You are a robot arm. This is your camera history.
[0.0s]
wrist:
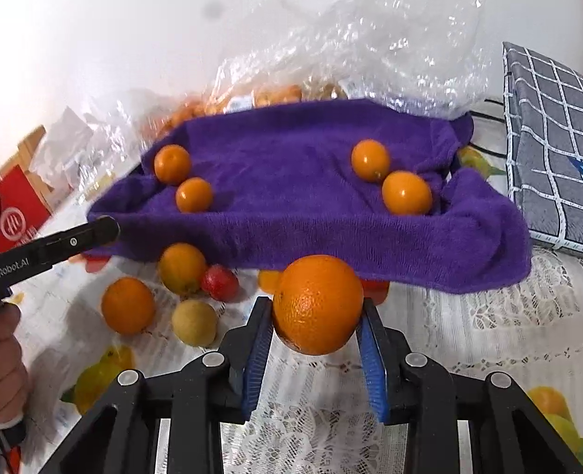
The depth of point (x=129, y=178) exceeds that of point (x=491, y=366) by 6.9 inches.
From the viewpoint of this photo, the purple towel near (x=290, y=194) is 9.2 inches away.
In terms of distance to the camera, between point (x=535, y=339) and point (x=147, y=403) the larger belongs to point (x=535, y=339).
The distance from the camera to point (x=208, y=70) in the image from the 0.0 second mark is 18.8 inches.
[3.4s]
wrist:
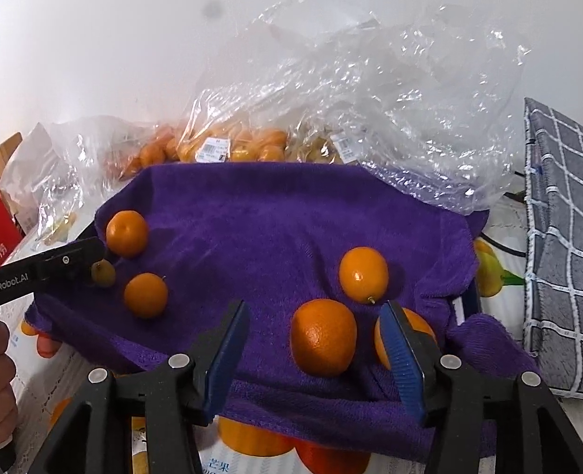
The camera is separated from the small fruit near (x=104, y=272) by 8.0 inches.
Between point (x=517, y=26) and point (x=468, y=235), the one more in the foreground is point (x=468, y=235).
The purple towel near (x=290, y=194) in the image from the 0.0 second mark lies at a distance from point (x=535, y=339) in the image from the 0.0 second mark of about 8.0 inches.
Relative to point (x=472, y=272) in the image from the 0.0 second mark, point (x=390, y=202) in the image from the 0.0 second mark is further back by 1.8 inches.
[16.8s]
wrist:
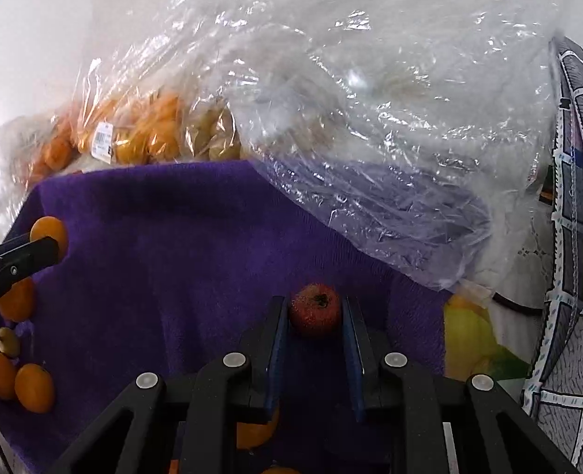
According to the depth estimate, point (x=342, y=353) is 4.6 inches from the camera.
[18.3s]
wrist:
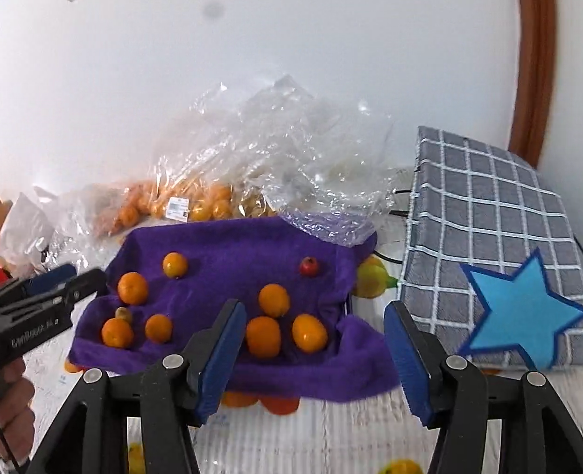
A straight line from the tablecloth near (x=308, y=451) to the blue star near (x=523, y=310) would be 9.8 inches long.
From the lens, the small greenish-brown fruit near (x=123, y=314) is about 12.0 inches away.
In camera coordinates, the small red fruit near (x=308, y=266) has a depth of 12.9 inches.
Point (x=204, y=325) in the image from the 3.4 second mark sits 7.0 inches from the camera.
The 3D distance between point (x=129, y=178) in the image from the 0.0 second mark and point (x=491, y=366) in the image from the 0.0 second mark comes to 13.9 inches.
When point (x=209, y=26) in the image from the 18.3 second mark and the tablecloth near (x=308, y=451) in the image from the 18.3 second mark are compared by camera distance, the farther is point (x=209, y=26) in the image from the 18.3 second mark.
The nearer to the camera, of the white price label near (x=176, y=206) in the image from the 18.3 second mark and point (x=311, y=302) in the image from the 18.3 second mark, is point (x=311, y=302) in the image from the 18.3 second mark.
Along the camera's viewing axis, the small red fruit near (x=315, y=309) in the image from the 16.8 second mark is 4.4 inches out.
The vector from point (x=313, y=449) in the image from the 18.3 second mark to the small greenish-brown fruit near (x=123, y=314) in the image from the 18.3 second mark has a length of 10.4 inches.
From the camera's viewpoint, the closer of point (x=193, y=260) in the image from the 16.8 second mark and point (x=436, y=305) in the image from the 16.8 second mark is point (x=436, y=305) in the image from the 16.8 second mark.
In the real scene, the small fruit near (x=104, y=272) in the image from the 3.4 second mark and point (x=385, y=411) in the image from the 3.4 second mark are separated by 8.9 inches, point to point.
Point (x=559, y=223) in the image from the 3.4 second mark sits 6.0 inches from the camera.
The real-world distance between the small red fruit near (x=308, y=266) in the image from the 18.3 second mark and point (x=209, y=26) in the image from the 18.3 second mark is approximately 16.1 inches.
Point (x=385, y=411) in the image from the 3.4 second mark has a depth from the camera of 3.8 inches.
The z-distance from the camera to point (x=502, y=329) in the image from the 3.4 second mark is 4.3 inches.
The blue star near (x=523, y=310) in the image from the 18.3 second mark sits 8.5 inches from the camera.
